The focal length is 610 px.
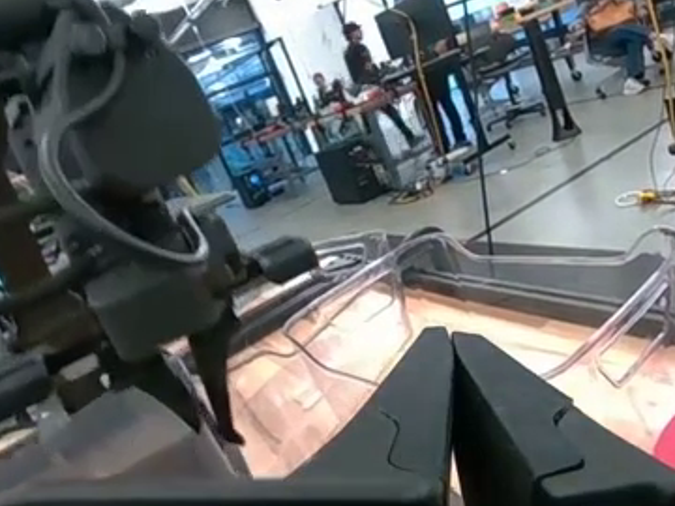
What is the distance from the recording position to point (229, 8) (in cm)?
519.3

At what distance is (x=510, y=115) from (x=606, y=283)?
15.555ft

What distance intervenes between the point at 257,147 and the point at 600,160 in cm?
295.7

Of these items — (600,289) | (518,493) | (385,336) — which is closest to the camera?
(518,493)

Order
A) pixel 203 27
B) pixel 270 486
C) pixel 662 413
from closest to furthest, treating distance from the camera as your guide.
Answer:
pixel 270 486 < pixel 662 413 < pixel 203 27

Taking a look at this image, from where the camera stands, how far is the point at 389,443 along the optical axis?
0.064m

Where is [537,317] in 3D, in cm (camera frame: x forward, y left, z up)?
(52.1, -17.7, -5.7)

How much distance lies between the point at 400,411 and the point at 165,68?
0.242 metres

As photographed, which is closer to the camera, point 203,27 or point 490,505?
point 490,505

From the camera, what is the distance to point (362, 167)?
4649mm

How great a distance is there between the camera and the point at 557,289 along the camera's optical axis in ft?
1.695

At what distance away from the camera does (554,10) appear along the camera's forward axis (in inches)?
169.85

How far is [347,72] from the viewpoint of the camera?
5174 millimetres

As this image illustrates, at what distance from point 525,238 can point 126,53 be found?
9.119 ft

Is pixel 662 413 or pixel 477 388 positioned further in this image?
pixel 662 413

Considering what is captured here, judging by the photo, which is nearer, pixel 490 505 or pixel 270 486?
pixel 270 486

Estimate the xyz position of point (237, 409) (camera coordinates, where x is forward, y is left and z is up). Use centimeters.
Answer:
(59.7, 9.4, -15.0)

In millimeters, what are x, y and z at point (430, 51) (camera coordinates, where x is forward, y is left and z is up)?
(4294, -675, 1448)

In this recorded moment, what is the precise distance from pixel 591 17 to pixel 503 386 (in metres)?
4.881

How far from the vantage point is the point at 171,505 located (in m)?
0.036

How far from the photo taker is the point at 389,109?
14.928ft

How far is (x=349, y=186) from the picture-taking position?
4734 mm

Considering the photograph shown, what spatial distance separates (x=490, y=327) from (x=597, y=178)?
3.033 meters
